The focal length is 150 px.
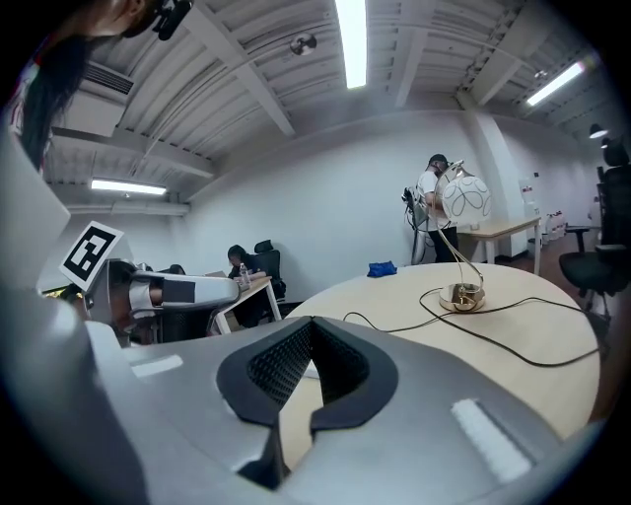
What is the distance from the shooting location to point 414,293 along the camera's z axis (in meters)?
0.492

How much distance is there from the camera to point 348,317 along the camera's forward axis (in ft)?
1.568

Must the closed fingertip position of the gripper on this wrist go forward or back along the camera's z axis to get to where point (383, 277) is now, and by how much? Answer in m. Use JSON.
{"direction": "forward", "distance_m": 0.649}

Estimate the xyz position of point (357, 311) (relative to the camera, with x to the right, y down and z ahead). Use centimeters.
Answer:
(14.7, 22.5, 50.1)

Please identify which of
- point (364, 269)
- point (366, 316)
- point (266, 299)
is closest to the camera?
point (366, 316)

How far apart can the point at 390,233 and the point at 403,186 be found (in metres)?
0.623

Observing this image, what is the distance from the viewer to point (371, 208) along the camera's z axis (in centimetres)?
180.3

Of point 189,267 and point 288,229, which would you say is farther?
point 189,267

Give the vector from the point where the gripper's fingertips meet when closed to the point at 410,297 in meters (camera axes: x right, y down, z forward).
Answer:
(0.352, 0.126, 0.371)

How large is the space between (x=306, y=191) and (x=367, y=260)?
49.41 inches

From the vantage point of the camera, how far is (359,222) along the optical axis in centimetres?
186.6

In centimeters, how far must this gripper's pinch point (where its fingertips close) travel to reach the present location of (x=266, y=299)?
161.3

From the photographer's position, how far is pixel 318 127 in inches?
68.84

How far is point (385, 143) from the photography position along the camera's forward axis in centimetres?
161.7

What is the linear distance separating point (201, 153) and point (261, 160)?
3.793 ft

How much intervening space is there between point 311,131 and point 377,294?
7.319ft

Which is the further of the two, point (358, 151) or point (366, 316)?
point (358, 151)

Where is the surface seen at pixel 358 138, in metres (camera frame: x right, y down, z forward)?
(0.562, -1.484, 1.695)

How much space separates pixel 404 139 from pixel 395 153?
0.262 meters

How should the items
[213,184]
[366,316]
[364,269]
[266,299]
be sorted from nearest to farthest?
[366,316]
[266,299]
[364,269]
[213,184]

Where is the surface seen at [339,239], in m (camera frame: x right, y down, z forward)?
(0.307, -0.127, 1.958)

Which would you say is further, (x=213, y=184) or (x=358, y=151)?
(x=213, y=184)

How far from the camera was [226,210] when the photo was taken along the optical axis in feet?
7.704

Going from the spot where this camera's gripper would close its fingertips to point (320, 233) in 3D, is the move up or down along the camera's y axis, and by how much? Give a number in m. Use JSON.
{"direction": "up", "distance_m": 0.264}

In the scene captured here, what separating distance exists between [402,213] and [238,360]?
206.2 cm

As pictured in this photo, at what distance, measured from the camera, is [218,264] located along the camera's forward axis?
251.9 cm

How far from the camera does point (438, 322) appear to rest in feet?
1.011
